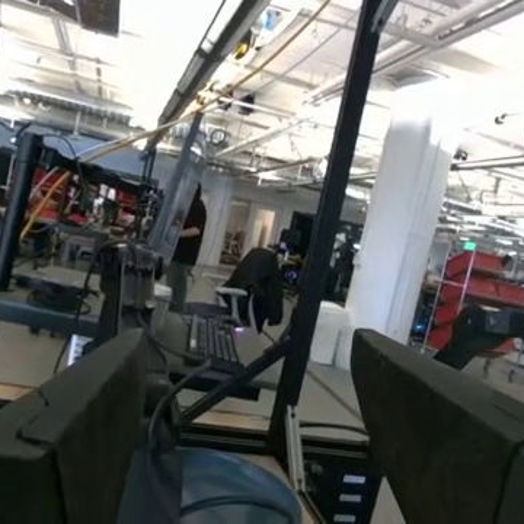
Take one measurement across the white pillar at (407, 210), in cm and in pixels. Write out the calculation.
Real span ≈ 59.9 cm
Opposite edges: (369, 201), (437, 217)
Apparent span = √((437 − 369)² + (217 − 201)²) = 70 px
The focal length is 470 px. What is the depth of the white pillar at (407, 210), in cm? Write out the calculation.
Depth = focal length × real span / apparent span = 470 × 59.9 / 70 = 402.2 cm
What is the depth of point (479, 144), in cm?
509.8
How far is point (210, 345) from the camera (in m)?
1.26
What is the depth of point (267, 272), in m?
3.54
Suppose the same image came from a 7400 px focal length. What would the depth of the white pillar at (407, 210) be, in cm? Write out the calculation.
Depth = focal length × real span / apparent span = 7400 × 59.9 / 70 = 6332.3 cm
